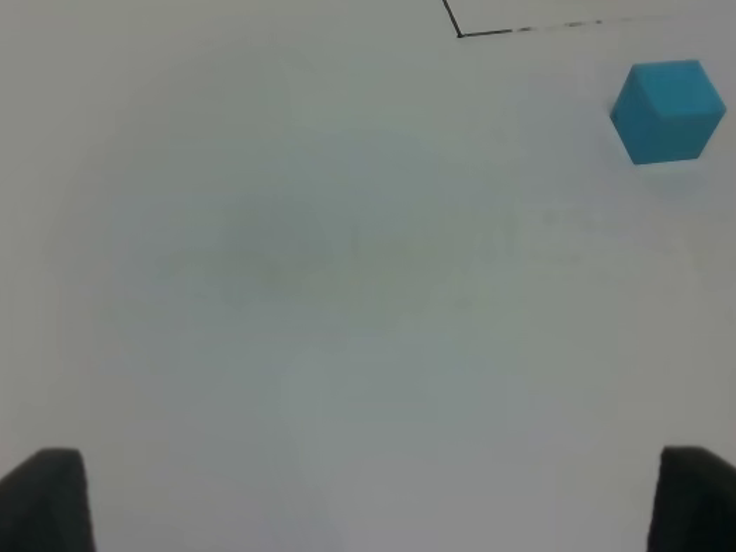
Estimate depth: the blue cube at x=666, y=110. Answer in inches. Approximately 17.5in.
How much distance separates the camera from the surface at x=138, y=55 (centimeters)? I'd estimate 47.1cm.
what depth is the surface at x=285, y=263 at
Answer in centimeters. 40.5cm or so.
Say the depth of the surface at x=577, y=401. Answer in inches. About 15.1in.
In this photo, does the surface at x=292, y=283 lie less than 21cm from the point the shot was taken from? no
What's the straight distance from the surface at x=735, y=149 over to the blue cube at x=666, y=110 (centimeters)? It's about 6.8cm.
